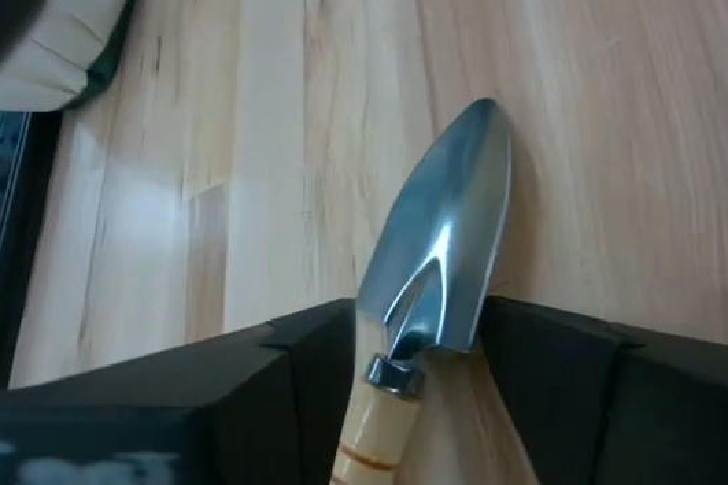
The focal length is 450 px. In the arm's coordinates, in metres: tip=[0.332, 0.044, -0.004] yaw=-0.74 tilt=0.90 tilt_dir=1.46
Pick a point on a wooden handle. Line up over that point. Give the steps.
Wooden handle: at (380, 430)
Going straight down, the gripper lands at: (423, 320)
Offset right in the picture ≈ -0.011 m
Offset up in the picture ≈ -0.026 m
Picture right, in the arm's axes = (cos(yaw), sin(yaw)) = (cos(-0.74), sin(-0.74)) = (0.738, -0.674)
Picture up, in the arm's axes = (-sin(yaw), cos(yaw)) = (0.674, 0.738)
Move = offset right * picture right + offset up * picture up = -0.011 * (0.738, -0.674) + (-0.026) * (0.674, 0.738) = (-0.026, -0.012) m
Goal = tip + move = (0.332, 0.044) + (-0.026, -0.012) = (0.306, 0.032) m
Distance to move = sqrt((-0.026)^2 + (-0.012)^2) = 0.029 m
Lined up already (within 0.02 m)? 0.029 >= 0.02, so no
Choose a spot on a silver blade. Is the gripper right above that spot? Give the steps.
Silver blade: at (442, 230)
Going straight down, the gripper lands at: (423, 320)
Offset right in the picture ≈ 0.011 m
Offset up in the picture ≈ 0.018 m
Picture right, in the arm's axes = (cos(yaw), sin(yaw)) = (cos(-0.74), sin(-0.74)) = (0.738, -0.674)
Picture up, in the arm's axes = (-sin(yaw), cos(yaw)) = (0.674, 0.738)
Move = offset right * picture right + offset up * picture up = 0.011 * (0.738, -0.674) + 0.018 * (0.674, 0.738) = (0.020, 0.006) m
Goal = tip + move = (0.332, 0.044) + (0.020, 0.006) = (0.352, 0.050) m
Distance to move = sqrt(0.020^2 + 0.006^2) = 0.021 m
Lined up (within 0.02 m)? 0.021 >= 0.02, so no
